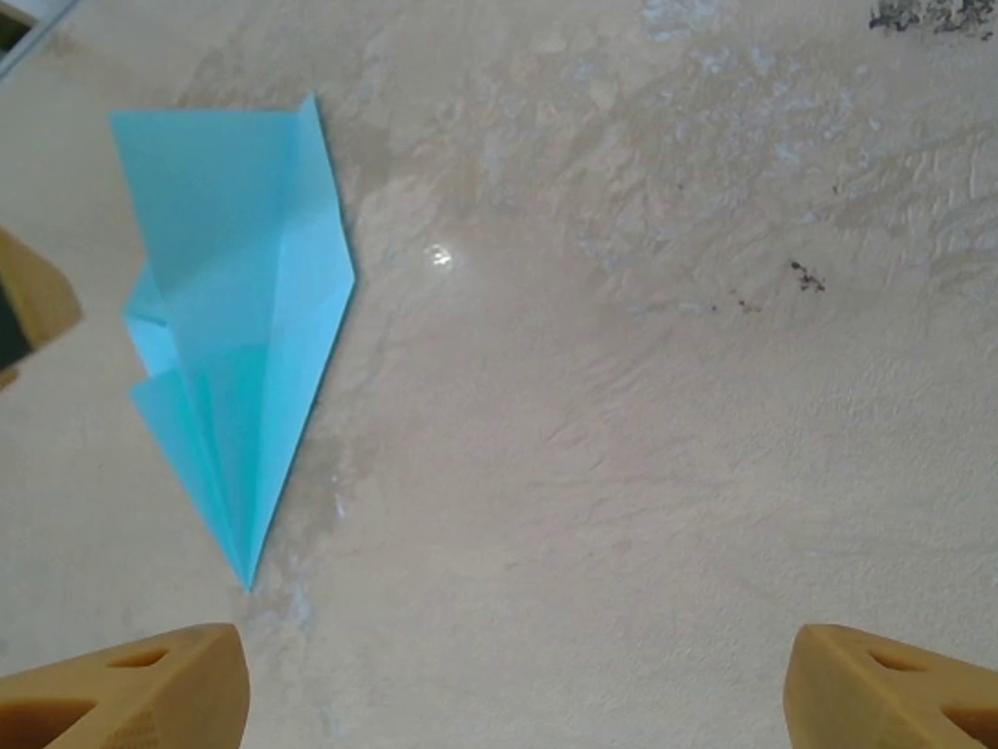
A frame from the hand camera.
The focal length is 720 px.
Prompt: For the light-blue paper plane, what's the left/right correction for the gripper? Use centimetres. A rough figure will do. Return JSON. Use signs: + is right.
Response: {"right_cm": -12}

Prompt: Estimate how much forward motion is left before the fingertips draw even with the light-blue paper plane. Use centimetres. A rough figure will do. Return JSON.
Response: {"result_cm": 23}

